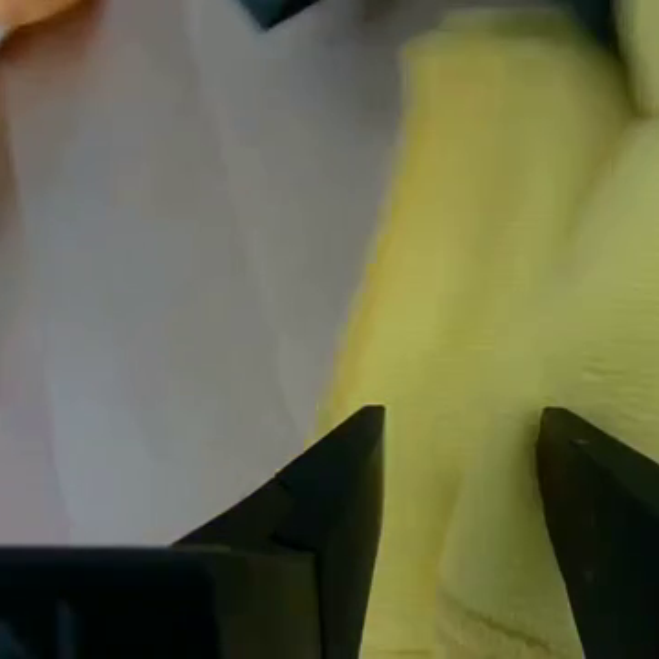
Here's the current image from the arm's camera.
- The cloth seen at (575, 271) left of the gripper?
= Nope
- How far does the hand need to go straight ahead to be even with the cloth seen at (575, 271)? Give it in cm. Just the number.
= 2.5
